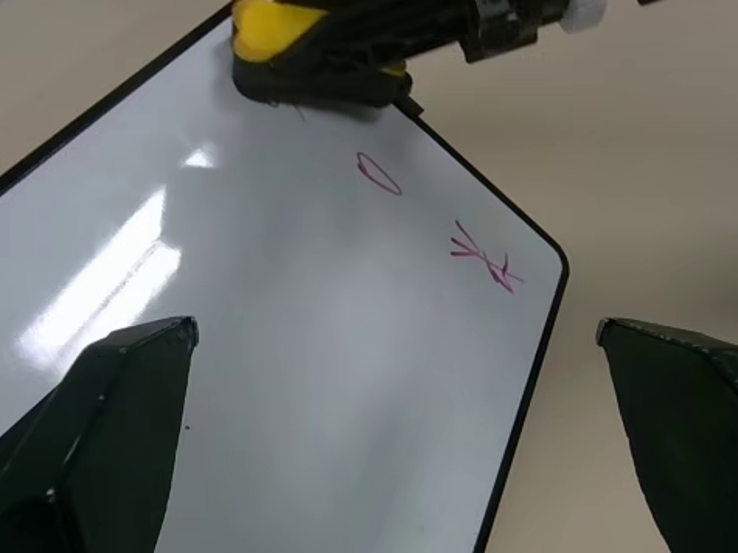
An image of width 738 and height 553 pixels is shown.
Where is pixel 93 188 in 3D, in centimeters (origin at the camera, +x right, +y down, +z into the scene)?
(-7.8, -2.5, 17.0)

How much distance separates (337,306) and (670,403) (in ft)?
0.432

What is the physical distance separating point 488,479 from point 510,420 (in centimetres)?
2.6

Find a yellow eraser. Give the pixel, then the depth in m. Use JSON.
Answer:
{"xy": [275, 28], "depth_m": 0.205}

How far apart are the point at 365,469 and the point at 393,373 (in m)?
0.035

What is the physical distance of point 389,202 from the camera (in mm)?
235

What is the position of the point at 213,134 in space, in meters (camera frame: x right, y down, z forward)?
(-0.052, -0.047, 0.202)

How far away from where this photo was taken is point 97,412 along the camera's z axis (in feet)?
0.215

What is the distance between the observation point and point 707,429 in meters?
0.075

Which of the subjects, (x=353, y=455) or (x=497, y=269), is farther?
(x=497, y=269)

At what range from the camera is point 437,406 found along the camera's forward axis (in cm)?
21.2

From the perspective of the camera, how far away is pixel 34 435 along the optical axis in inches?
2.48

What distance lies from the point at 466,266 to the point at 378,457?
3.55 inches

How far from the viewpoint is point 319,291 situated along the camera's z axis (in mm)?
203

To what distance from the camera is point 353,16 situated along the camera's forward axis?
19.8 cm

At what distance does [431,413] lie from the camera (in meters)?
0.209
